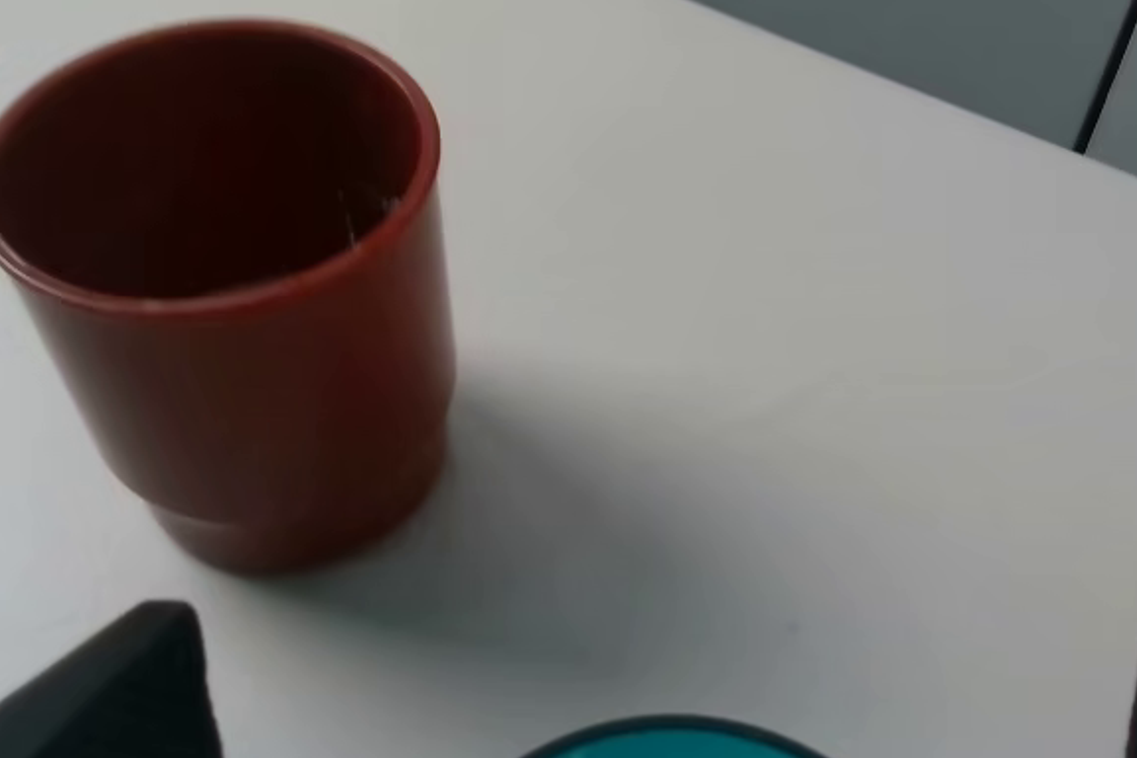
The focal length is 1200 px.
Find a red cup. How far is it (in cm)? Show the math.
Position in the image: (245, 121)
Edges: (207, 22), (243, 572)
Size in the image = sqrt((243 - 207)^2 + (572 - 22)^2) = 551 px
Physical size: about 11.4 cm
Depth = focal length * physical size / size in the image = 1200 * 11.4 / 551 = 24.8 cm
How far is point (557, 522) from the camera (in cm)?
26.9
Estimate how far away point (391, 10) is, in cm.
38.5
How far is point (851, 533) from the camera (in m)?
0.270
